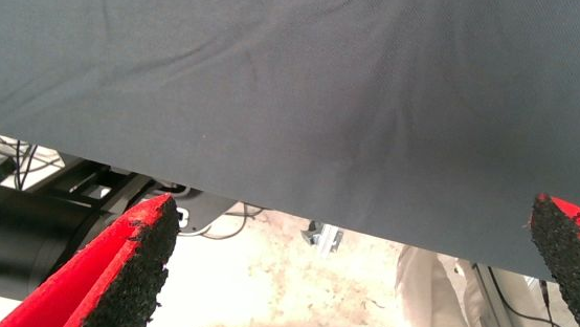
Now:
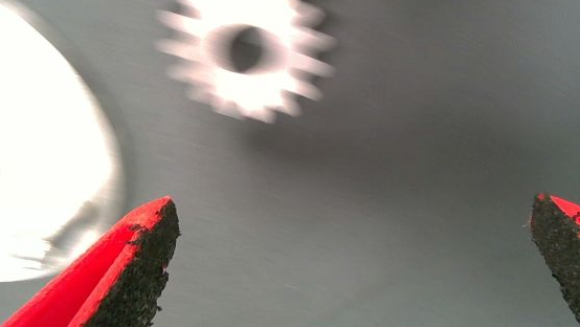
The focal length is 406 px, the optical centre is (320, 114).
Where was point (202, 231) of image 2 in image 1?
out of view
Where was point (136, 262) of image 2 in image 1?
on the gripper
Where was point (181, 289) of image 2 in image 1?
out of view
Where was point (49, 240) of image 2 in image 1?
out of view
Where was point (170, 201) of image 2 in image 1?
on the gripper
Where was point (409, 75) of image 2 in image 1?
out of view
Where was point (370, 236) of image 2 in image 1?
out of view
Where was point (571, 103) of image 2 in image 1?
out of view
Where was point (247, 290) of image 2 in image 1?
out of view
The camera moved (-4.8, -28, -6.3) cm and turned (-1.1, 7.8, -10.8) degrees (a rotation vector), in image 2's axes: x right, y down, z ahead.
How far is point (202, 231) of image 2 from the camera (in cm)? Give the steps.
Match in image 1: out of view, so can't triangulate
Depth ≈ 16.9 cm
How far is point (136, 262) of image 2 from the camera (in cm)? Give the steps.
Match in image 1: it moves with the camera, so can't triangulate
Depth ≈ 7.5 cm
